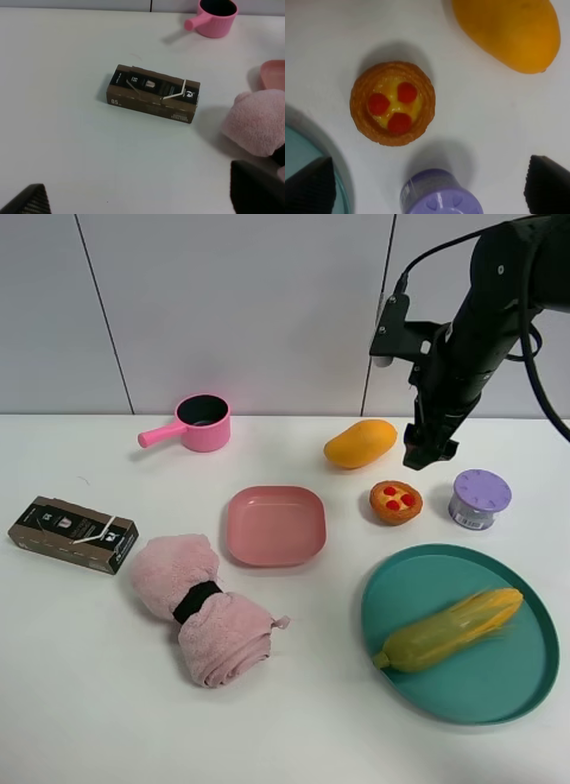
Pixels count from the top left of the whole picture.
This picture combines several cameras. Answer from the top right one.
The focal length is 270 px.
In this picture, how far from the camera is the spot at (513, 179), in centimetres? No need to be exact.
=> Roughly 29 centimetres from the viewpoint.
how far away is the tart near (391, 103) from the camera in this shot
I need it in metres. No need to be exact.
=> It's about 0.22 metres away.
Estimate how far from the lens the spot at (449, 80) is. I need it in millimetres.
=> About 249 millimetres from the camera.
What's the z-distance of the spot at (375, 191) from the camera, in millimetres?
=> 251 millimetres or so.
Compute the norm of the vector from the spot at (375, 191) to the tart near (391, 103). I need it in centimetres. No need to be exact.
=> It comes to 9 centimetres.
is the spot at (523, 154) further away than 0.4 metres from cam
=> No.
